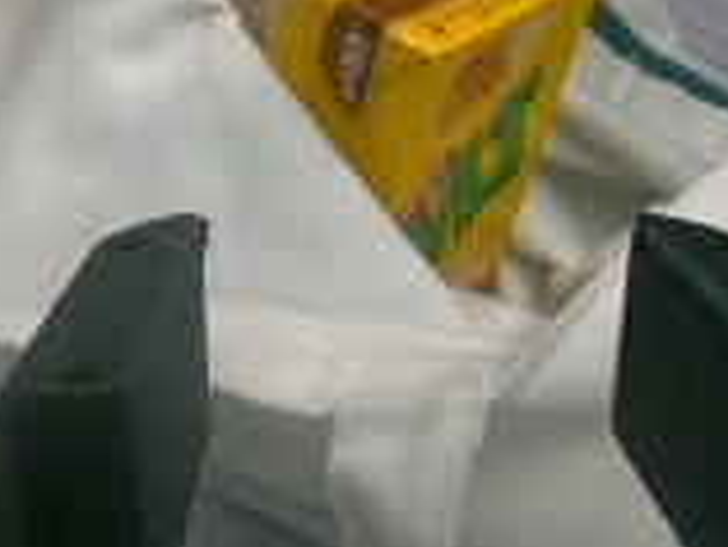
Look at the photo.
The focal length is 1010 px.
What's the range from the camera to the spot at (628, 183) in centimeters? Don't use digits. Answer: twenty-nine centimetres
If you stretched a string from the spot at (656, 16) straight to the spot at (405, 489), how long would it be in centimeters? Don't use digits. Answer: twenty-seven centimetres
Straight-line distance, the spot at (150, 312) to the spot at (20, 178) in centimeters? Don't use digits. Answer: fourteen centimetres
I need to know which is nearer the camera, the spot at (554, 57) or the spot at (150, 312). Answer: the spot at (150, 312)
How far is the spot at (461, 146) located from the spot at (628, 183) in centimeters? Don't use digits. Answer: nine centimetres
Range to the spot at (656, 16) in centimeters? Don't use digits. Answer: thirty-six centimetres
